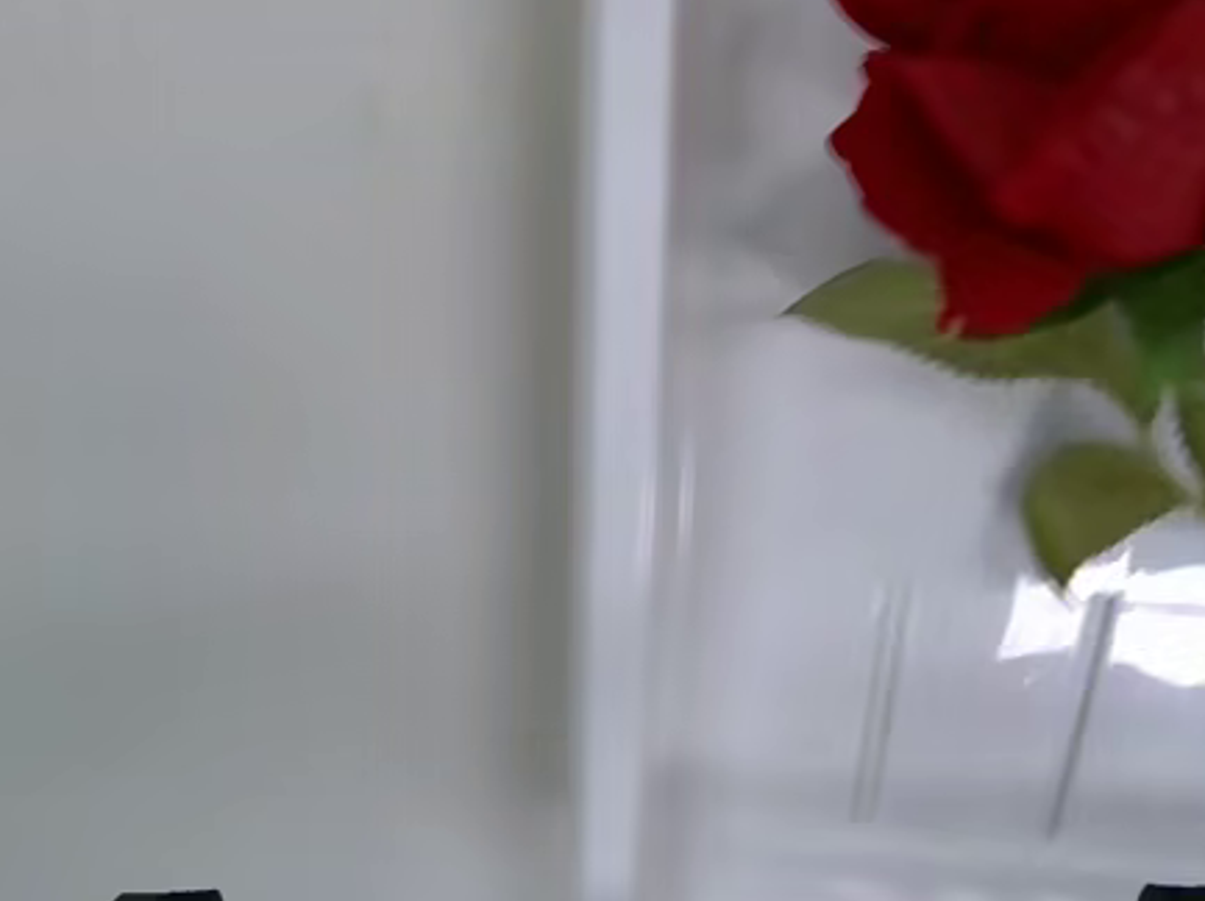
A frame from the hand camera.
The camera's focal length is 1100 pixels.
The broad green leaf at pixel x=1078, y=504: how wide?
1.3 in

